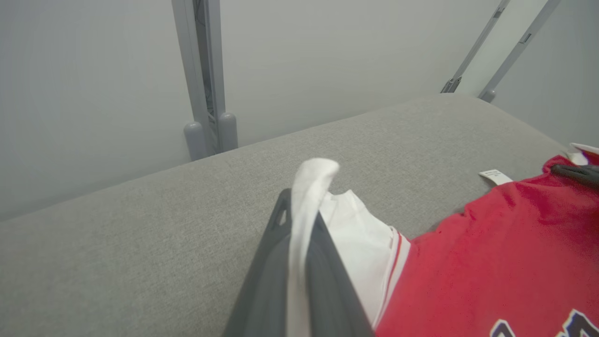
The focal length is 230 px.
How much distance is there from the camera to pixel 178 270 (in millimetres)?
171

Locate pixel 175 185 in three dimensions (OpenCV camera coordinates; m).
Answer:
(-0.130, 0.008, 0.234)

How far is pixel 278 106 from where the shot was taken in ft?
1.573

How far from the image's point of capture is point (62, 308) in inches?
5.55

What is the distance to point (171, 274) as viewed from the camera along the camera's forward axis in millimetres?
168

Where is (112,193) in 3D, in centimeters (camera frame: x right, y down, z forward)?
(-18.4, 1.6, 21.8)

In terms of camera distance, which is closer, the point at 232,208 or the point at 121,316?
the point at 121,316

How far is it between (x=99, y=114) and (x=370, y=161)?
389mm

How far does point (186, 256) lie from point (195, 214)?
0.043 m

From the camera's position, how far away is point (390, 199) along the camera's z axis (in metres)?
0.261

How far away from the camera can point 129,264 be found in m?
0.169

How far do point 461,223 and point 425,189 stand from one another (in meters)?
0.058

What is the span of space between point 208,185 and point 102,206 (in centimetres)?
9.5

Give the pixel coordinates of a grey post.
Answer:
(196, 93)

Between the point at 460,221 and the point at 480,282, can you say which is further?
the point at 460,221

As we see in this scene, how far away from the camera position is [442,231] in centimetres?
22.6

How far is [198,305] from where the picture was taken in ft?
0.512

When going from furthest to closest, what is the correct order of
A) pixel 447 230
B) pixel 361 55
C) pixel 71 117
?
pixel 361 55, pixel 71 117, pixel 447 230
